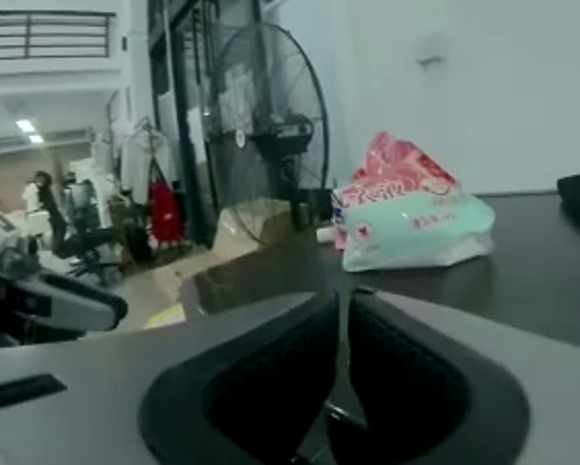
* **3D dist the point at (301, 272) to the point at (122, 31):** 17 ft
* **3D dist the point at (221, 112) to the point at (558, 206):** 9 ft
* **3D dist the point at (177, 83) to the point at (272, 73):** 6 ft
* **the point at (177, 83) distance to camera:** 10 ft
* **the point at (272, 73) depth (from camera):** 6 ft
